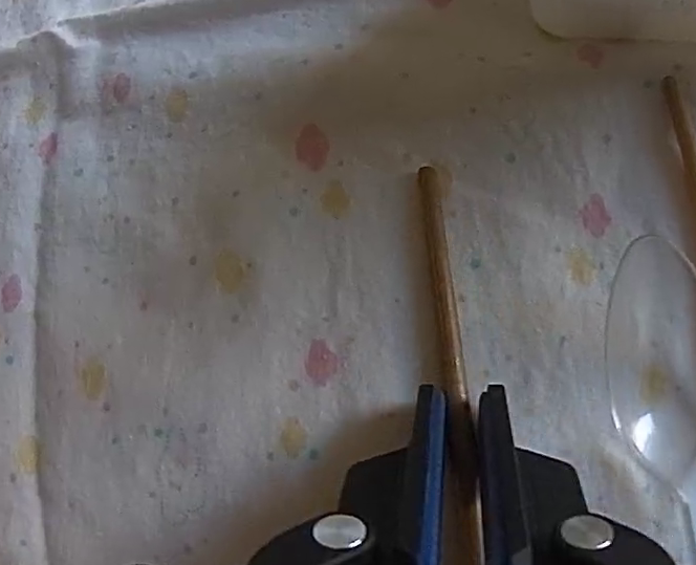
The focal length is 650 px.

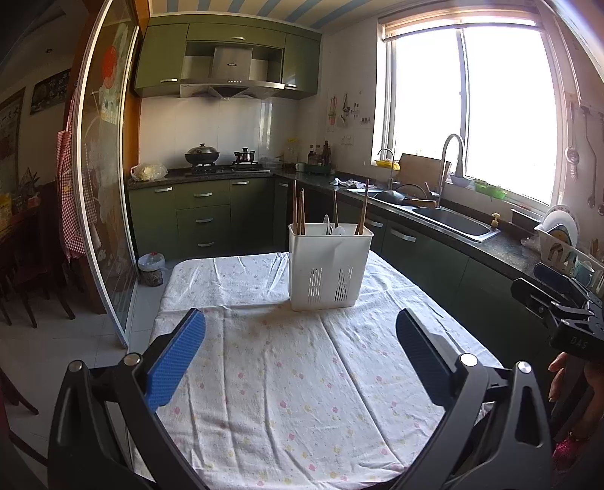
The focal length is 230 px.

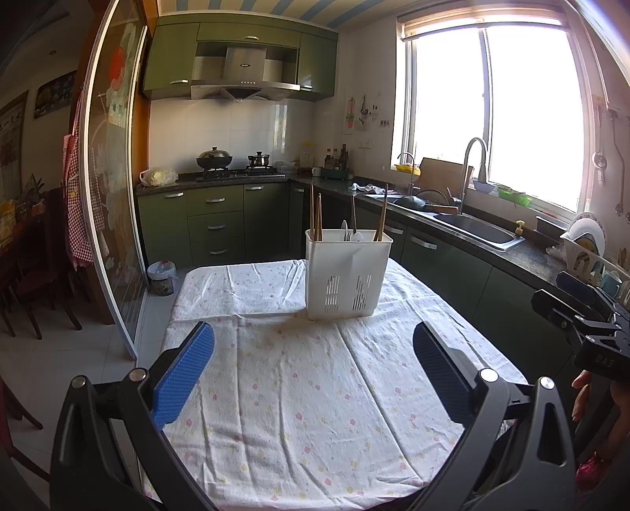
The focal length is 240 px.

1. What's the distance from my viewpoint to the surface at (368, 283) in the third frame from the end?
approximately 13.9 cm
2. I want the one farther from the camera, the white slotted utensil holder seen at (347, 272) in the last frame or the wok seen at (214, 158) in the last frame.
the wok
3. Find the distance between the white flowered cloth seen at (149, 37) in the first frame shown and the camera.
approximately 16.5 cm
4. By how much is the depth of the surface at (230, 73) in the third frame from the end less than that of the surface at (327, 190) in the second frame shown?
114.7 cm
